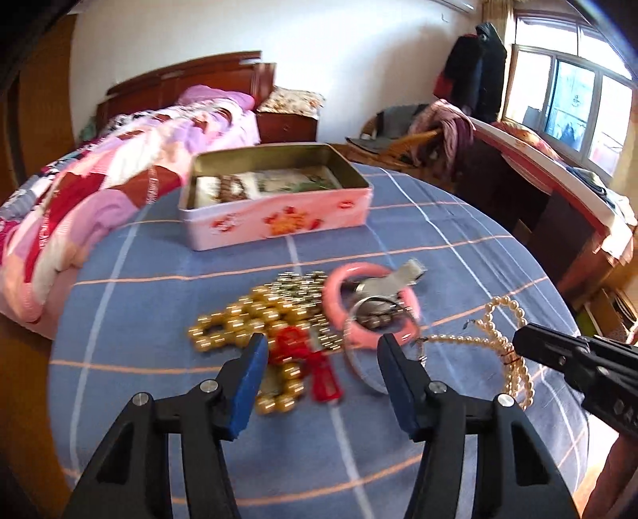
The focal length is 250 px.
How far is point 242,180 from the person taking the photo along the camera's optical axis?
0.31 metres

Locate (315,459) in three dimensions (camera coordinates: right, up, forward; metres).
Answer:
(-0.003, -0.101, 0.108)

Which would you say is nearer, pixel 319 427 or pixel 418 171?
pixel 319 427

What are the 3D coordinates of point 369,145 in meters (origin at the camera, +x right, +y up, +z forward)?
(0.262, 0.703, 1.183)

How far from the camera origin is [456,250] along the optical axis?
10.10 inches

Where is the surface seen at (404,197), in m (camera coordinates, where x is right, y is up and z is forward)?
(0.121, 0.113, 0.331)

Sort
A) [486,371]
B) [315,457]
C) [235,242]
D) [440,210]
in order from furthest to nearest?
[440,210], [235,242], [486,371], [315,457]

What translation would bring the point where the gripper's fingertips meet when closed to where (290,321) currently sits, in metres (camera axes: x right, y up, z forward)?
(-0.020, 0.004, 0.029)

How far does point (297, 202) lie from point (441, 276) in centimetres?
15.8

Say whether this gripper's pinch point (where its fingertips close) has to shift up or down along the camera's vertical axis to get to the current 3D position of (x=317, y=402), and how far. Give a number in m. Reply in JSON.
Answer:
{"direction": "down", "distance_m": 0.042}

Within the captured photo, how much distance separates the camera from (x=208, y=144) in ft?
3.03

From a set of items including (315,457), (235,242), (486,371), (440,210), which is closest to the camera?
(315,457)

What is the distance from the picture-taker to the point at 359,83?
1822 millimetres

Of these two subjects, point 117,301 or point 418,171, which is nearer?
point 117,301

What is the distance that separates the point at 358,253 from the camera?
23.8 centimetres

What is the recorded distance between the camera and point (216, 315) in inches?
6.44

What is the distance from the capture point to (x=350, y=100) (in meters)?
1.96

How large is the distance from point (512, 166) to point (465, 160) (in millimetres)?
292

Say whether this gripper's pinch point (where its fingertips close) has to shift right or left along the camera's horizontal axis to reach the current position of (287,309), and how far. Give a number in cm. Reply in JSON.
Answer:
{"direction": "left", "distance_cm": 2.2}

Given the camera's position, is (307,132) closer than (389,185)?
No

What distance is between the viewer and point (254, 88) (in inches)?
63.25

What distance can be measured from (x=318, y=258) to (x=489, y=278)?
0.627 ft

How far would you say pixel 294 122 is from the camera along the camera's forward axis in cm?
176.5

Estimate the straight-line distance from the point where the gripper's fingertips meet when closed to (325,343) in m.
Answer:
0.03

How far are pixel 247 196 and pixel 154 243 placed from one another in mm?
128

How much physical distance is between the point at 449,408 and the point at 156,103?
272.7 cm

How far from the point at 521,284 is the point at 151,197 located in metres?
0.73
